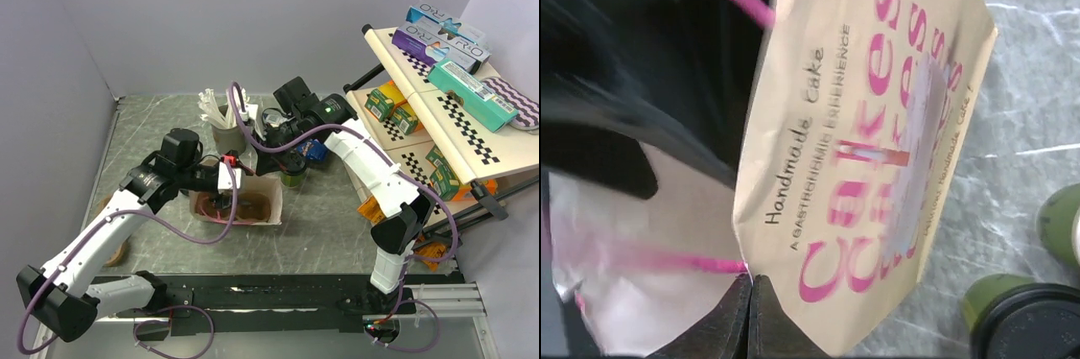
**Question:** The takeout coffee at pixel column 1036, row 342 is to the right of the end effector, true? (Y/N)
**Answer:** Y

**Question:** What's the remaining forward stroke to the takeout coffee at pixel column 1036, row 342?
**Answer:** Something like 0.032 meters.

